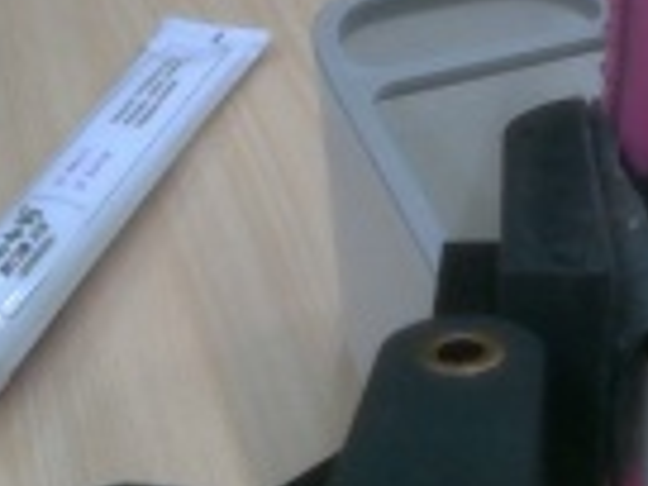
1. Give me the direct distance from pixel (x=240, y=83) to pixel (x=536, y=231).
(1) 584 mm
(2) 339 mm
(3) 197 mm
2
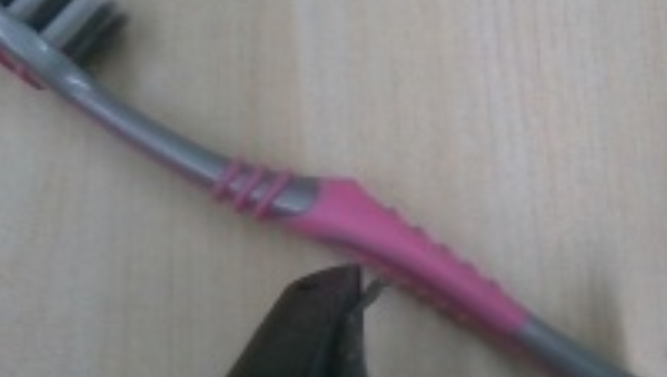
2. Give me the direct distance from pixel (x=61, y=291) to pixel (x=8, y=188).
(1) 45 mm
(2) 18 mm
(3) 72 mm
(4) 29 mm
2
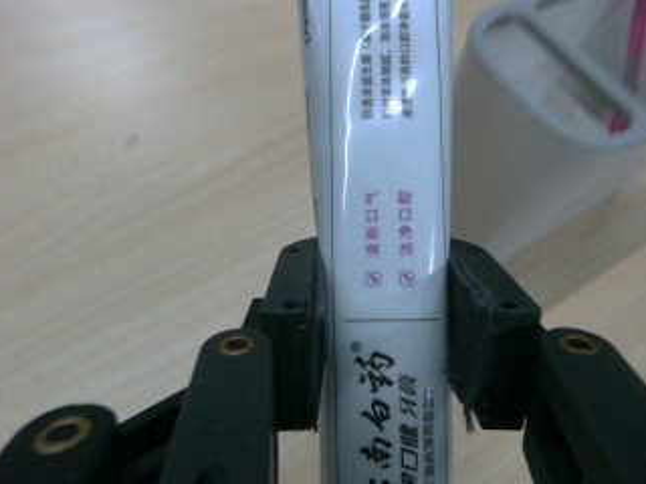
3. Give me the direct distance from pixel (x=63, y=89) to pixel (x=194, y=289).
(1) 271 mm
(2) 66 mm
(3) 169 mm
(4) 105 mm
3
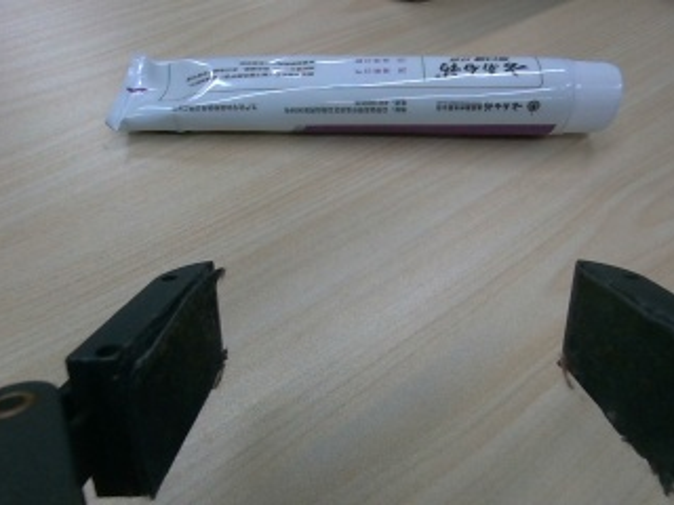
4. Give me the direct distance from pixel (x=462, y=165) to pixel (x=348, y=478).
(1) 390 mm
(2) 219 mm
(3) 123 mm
3
